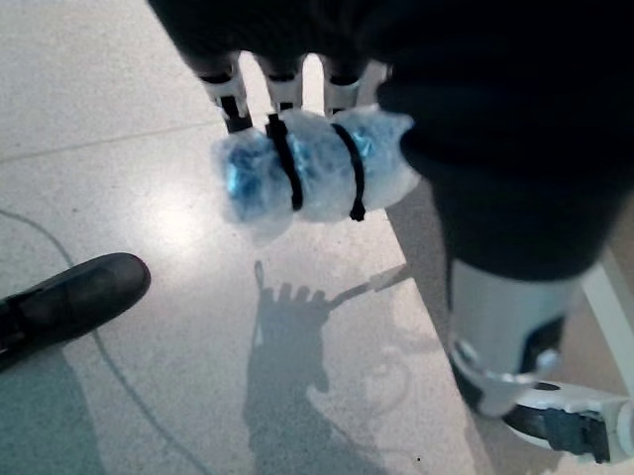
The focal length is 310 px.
Work out how far the surface at x=572, y=429 is from the camera's viewpoint. Give it in millimeters. Roughly is fine. Just the number. -> 354
Judging by depth only, is the surface at x=348, y=43 nearer to the viewer than the surface at x=104, y=431? Answer yes or no. -> yes
Could you estimate how far the surface at x=118, y=83 is from the camera, in millimeters? Roughly is fine. Just the number. -> 451
How far away does the surface at x=239, y=415 sit from the point where this was shot, in millimeters? Roughly is fine. Just the number. -> 377
